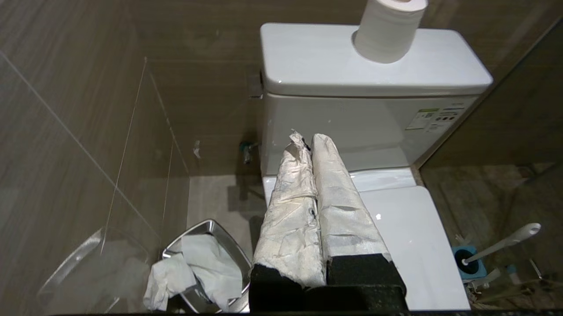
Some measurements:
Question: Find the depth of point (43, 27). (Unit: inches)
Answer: about 12.8 in

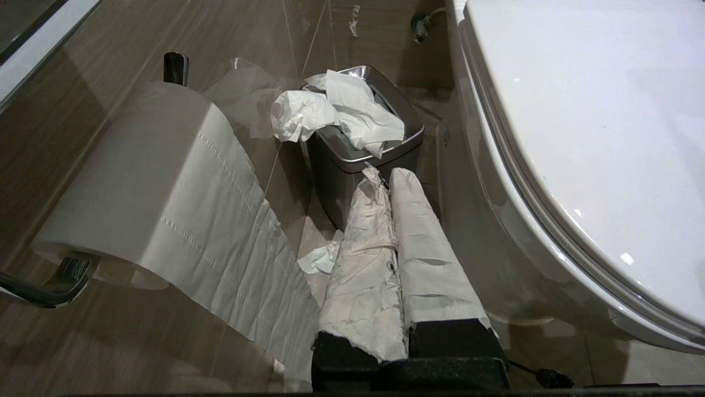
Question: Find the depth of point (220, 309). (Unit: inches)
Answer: about 9.4 in

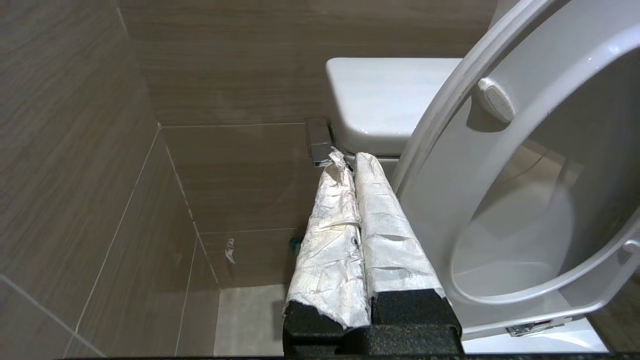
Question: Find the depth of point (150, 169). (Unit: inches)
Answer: about 21.3 in

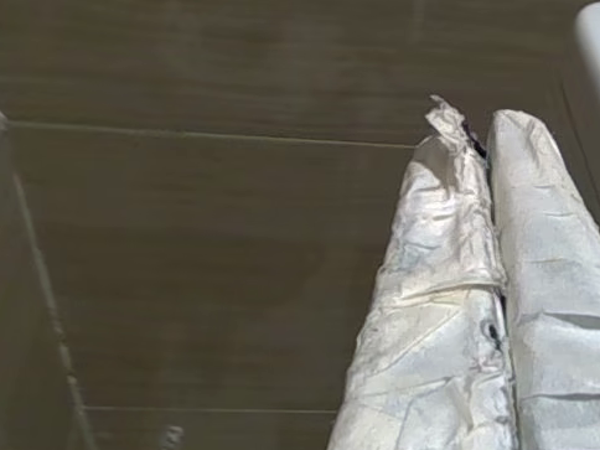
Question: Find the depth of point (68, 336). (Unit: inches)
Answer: about 24.6 in

